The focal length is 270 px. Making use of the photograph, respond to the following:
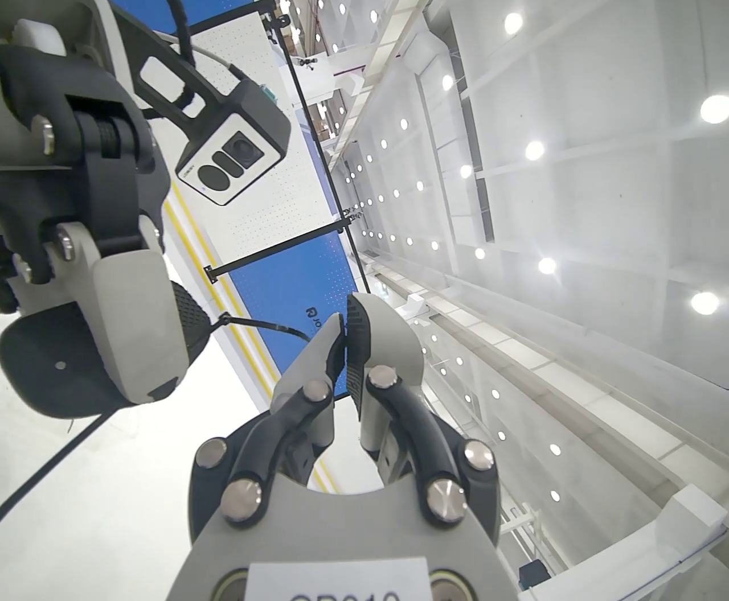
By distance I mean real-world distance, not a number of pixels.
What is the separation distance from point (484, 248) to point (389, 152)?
309.1cm

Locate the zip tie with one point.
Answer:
(267, 326)

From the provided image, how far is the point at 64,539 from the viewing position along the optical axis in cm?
19.6

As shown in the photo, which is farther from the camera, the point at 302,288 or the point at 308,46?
the point at 308,46

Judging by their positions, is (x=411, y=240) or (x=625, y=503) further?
(x=411, y=240)

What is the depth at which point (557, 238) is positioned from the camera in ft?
11.64

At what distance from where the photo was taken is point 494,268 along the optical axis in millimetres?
4793

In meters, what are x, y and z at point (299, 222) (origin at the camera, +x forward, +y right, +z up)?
(1.473, -0.293, 0.396)

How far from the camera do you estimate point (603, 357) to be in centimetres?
352.4

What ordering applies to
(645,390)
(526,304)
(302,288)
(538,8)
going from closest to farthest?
1. (302,288)
2. (538,8)
3. (645,390)
4. (526,304)

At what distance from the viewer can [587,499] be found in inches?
160.81

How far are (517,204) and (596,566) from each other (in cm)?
446.4

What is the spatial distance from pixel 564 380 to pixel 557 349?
1.648 ft

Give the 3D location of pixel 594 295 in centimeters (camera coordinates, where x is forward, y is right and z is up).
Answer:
(340.4, 304.1, 4.8)

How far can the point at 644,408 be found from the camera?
3.14 metres

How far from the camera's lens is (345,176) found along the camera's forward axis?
7386 millimetres

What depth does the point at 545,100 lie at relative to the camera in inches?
118.40

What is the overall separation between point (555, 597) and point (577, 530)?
251.5 centimetres
